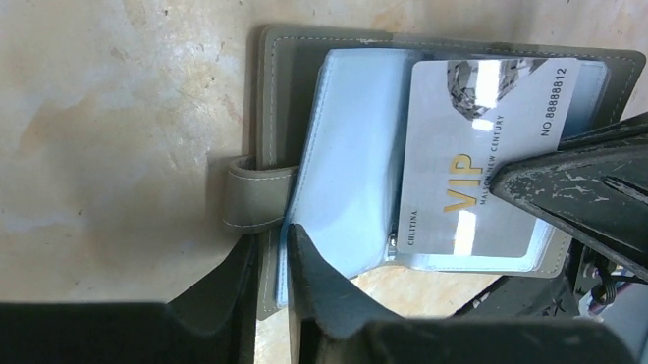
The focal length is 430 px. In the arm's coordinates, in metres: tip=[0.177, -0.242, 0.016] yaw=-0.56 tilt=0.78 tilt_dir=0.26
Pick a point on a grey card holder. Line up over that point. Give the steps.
Grey card holder: at (294, 46)
Spot straight below the gripper: (273, 234)
Offset right in the image ≈ 0.008 m
Offset up in the image ≈ 0.063 m
Image right, in the arm's axes = (cos(yaw), sin(yaw)) = (cos(-0.56), sin(-0.56)) = (0.847, -0.531)
Image up, in the arm's axes = (-sin(yaw), cos(yaw)) = (0.531, 0.847)
Move = offset right × image right + offset up × image up = 0.008 × (0.847, -0.531) + 0.063 × (0.531, 0.847) = (0.040, 0.049) m
New position = tip + move = (0.177, -0.242) + (0.040, 0.049) = (0.217, -0.193) m
Length of the move = √(0.040² + 0.049²) = 0.063 m
Lined up before moving (within 0.02 m)? 0.063 ≥ 0.02, so no
